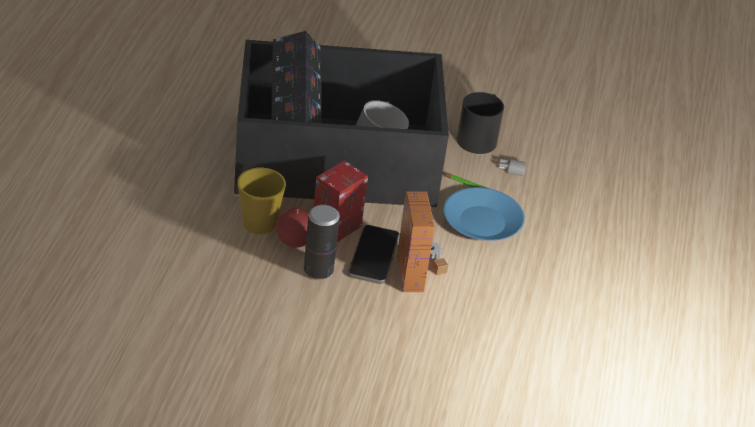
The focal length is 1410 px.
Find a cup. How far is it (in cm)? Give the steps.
Pixel: (260, 198)
Opposite edges: (261, 168), (261, 233)
Apparent span = 233 - 168 = 65 px
Actual span ~ 11.7 cm
Distance = focal length * actual span / apparent span = 1410 * 11.7 / 65 = 253.8 cm
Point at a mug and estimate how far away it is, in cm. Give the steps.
Pixel: (480, 123)
Opposite edges: (475, 153), (485, 92)
Apparent span = sqrt((485 - 475)**2 + (153 - 92)**2) = 62 px
Actual span ~ 12.3 cm
Distance = focal length * actual span / apparent span = 1410 * 12.3 / 62 = 279.7 cm
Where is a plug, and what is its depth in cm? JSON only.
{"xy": [514, 166], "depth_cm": 272.0}
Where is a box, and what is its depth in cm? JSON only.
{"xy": [343, 196], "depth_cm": 246.9}
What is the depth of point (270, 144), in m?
2.537
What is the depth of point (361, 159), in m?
2.562
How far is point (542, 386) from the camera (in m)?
2.320
